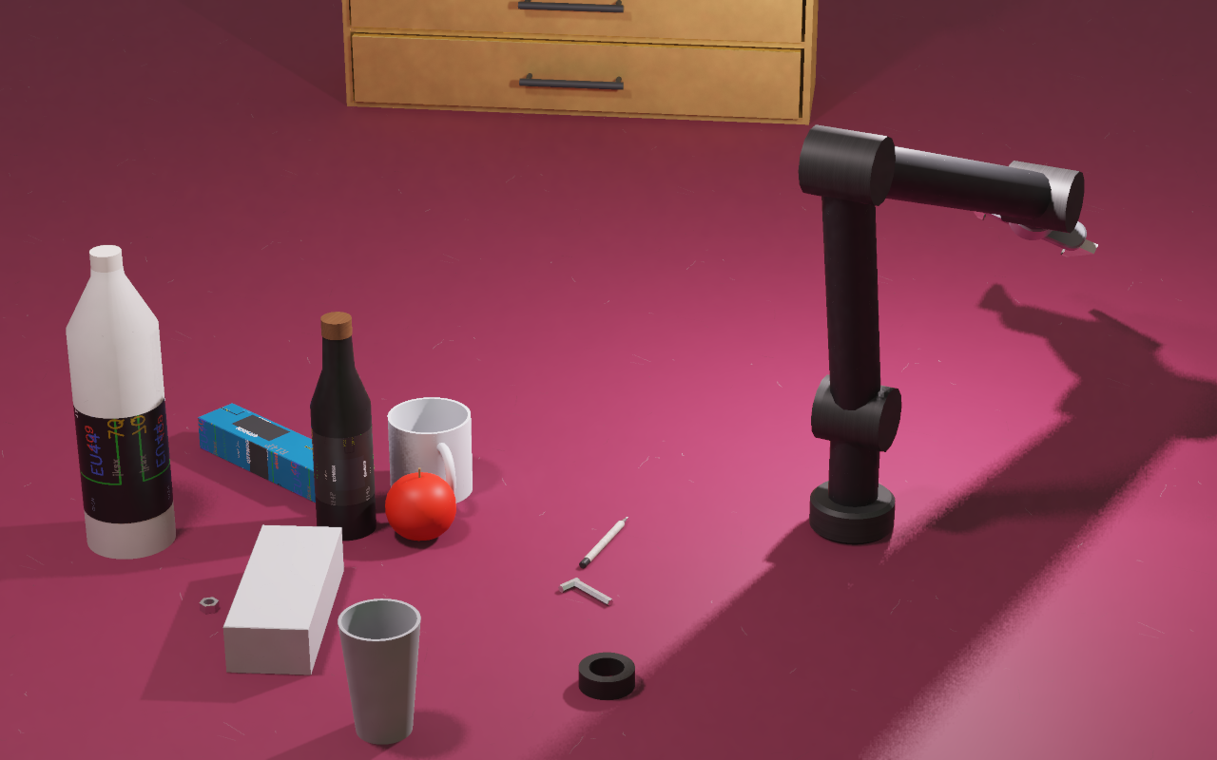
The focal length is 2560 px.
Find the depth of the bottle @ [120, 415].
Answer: 8.1 ft.
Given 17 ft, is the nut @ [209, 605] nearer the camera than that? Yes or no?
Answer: Yes.
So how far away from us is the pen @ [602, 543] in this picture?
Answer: 8.3 ft.
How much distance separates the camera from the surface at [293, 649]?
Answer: 7.6 ft.
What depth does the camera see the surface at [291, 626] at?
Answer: 7.6 ft.
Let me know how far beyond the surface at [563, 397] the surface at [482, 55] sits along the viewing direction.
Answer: 2.7 ft.
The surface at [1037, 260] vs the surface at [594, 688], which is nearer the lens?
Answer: The surface at [594, 688].
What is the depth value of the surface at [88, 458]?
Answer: 8.2 ft.
